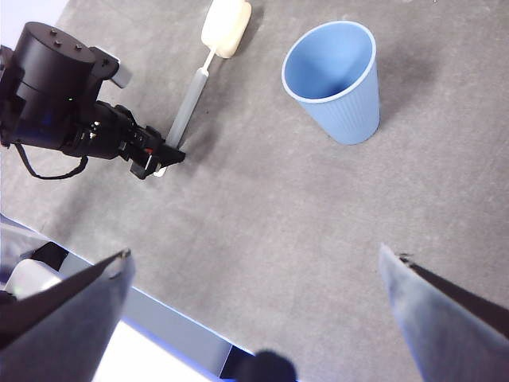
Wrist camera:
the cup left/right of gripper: Right.
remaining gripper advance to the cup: 270 millimetres.
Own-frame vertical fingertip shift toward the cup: Up.
